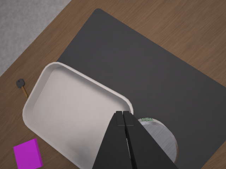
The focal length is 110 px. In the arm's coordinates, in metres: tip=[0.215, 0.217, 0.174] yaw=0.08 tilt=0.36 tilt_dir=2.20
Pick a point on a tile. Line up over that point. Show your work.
Tile: pixel (28, 155)
Going straight down, the gripper lands at: (127, 105)
Error right in the picture ≈ -0.235 m
Error up in the picture ≈ -0.120 m
Picture right, in the arm's axes = (cos(yaw), sin(yaw)) = (cos(0.08), sin(0.08)) = (0.997, 0.080)
Picture up, in the arm's axes = (-sin(yaw), cos(yaw)) = (-0.080, 0.997)
Move = error right × picture right + error up × picture up = -0.235 × (0.997, 0.080) + (-0.120) × (-0.080, 0.997) = (-0.225, -0.138) m
Goal = tip + move = (0.215, 0.217) + (-0.225, -0.138) = (-0.010, 0.079) m
Distance to move = √((-0.225)² + (-0.138)²) = 0.264 m
Lined up before moving (within 0.02 m)? 0.264 ≥ 0.02, so no
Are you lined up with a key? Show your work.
Key: pixel (21, 85)
Going straight down, the gripper lands at: (127, 105)
Error right in the picture ≈ -0.273 m
Error up in the picture ≈ 0.048 m
Picture right, in the arm's axes = (cos(yaw), sin(yaw)) = (cos(0.08), sin(0.08)) = (0.997, 0.080)
Picture up, in the arm's axes = (-sin(yaw), cos(yaw)) = (-0.080, 0.997)
Move = error right × picture right + error up × picture up = -0.273 × (0.997, 0.080) + 0.048 × (-0.080, 0.997) = (-0.276, 0.026) m
Goal = tip + move = (0.215, 0.217) + (-0.276, 0.026) = (-0.061, 0.243) m
Distance to move = √((-0.276)² + 0.026²) = 0.277 m
Lined up (within 0.02 m)? 0.277 ≥ 0.02, so no
